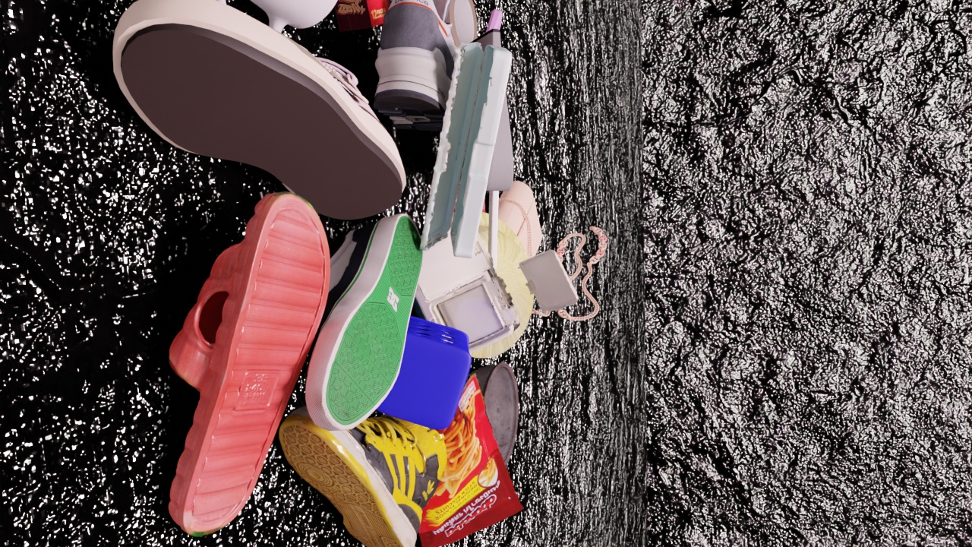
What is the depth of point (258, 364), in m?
0.47
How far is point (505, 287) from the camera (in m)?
0.71
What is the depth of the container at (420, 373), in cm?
69.6
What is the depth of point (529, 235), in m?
0.96
